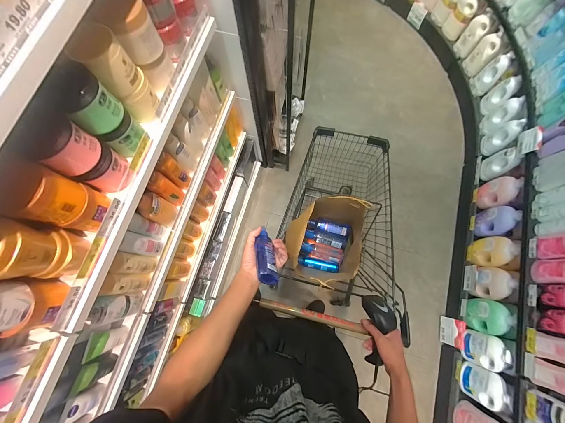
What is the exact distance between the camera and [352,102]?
7.382 ft

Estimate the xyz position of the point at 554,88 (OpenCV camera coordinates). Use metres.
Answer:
(1.547, -0.699, 1.377)

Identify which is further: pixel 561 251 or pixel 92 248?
pixel 561 251

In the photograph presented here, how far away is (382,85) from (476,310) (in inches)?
75.57

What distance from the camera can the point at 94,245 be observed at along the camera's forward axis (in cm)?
55.2

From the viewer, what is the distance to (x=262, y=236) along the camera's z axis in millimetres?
646

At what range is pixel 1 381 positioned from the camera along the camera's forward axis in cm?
46.3

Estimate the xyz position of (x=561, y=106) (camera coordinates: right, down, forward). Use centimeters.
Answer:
(152.4, -57.5, 132.3)

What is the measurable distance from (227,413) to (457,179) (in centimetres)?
221.4

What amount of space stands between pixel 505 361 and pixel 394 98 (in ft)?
6.587

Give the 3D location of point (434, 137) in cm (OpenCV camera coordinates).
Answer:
(125.8, -61.3, 200.8)

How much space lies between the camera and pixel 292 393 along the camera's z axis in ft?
1.203

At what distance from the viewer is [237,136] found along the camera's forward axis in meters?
1.389

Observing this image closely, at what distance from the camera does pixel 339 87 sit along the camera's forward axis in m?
2.255

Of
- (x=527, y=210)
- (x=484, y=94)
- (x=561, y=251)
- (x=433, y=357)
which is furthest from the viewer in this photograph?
(x=484, y=94)

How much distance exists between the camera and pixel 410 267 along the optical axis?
5.764ft

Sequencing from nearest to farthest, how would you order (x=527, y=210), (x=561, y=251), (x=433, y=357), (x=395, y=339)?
(x=395, y=339)
(x=561, y=251)
(x=527, y=210)
(x=433, y=357)

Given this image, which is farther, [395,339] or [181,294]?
[181,294]

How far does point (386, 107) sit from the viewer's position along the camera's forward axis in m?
2.169

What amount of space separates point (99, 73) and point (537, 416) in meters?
1.884

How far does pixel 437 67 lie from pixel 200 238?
8.459 feet

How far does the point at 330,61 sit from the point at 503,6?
1265 millimetres

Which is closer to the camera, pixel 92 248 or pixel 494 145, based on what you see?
pixel 92 248
